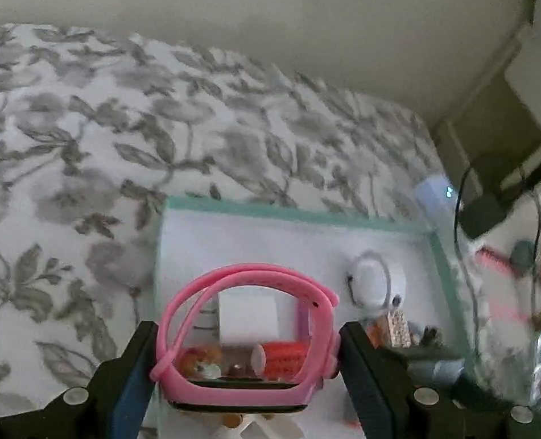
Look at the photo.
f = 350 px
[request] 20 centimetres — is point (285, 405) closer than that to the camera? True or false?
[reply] true
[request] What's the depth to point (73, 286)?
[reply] ~22.9 centimetres
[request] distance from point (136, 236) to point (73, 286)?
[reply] ~6.7 centimetres
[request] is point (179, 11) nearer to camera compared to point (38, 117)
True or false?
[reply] false
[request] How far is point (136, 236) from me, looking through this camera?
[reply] ~27.2 centimetres
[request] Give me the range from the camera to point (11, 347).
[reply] ~18.5 centimetres
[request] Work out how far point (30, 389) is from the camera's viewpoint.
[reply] ~17.6 centimetres
